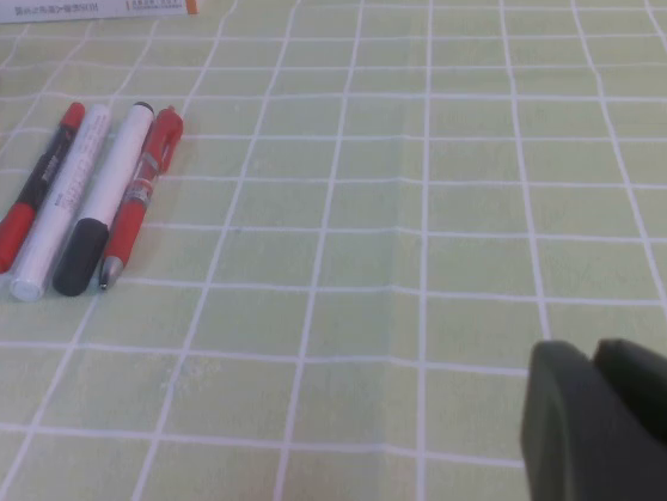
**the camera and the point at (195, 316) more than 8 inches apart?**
yep

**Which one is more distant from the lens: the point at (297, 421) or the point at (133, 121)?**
the point at (133, 121)

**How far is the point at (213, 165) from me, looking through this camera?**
15.3 inches

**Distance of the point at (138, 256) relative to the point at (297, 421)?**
4.8 inches

